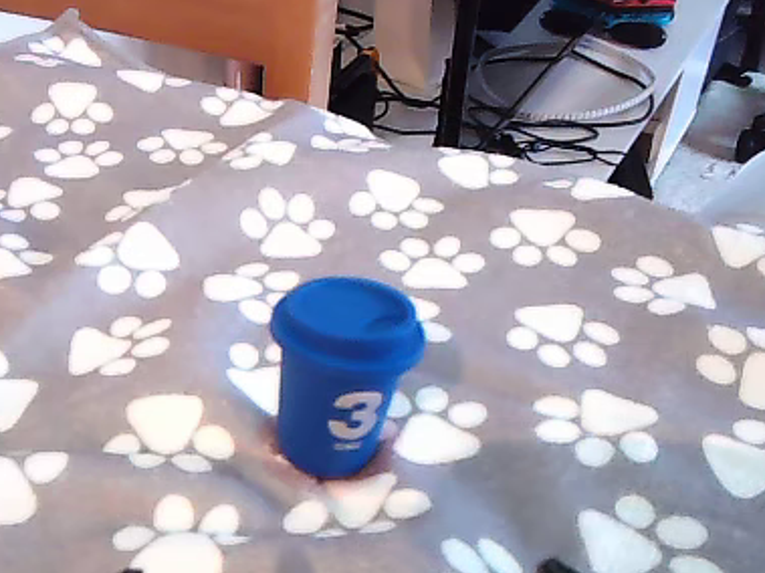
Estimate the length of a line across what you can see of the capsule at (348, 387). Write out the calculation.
Actual size ~ 4.9 cm
Edge pixels: (348, 277), (348, 477)
Size in the image = 477 - 277 = 200 px
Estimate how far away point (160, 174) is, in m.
0.347
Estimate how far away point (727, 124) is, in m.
1.883
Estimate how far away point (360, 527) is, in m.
0.211
